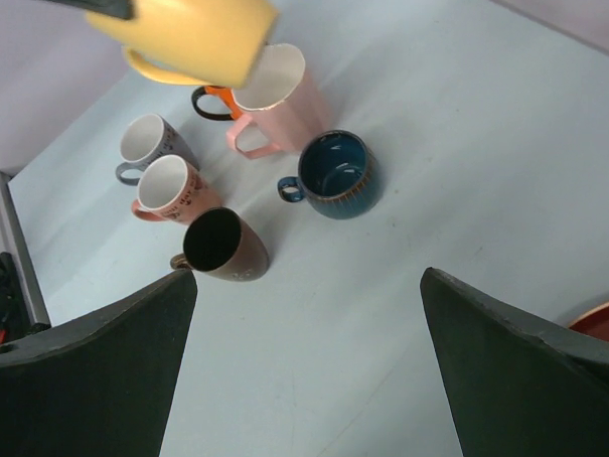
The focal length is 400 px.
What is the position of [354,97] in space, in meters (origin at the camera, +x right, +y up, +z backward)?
(0.063, 0.164, -0.491)

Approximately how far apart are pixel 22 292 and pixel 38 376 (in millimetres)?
638

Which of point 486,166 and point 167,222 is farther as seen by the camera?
point 167,222

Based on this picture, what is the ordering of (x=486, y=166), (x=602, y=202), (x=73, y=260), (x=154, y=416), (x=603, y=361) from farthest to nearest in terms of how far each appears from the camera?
(x=73, y=260)
(x=486, y=166)
(x=602, y=202)
(x=154, y=416)
(x=603, y=361)

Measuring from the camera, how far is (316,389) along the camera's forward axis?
378mm

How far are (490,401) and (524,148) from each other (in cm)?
36.6

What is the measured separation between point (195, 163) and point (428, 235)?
0.322 m

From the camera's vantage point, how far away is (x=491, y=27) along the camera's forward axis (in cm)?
45.6

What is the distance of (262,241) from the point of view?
1.517 ft

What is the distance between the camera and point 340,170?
17.73 inches

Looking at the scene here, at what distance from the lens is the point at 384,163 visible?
0.441 metres

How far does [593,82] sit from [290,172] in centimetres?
33.2

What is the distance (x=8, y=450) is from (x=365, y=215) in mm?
383

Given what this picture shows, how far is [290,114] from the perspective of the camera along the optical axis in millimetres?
399

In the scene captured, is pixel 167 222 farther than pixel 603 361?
Yes

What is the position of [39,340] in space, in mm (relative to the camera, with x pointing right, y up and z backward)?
(-55, -24, -82)

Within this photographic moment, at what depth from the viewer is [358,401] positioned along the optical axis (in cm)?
35.9

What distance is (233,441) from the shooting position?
15.31 inches

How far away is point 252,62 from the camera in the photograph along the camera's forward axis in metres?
0.253

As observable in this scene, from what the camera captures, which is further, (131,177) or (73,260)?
(73,260)

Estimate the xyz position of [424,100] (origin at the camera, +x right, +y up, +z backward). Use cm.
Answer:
(13.9, 14.8, -45.3)

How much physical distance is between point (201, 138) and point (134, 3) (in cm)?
34.0

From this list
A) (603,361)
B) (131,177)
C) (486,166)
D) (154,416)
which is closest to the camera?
(603,361)
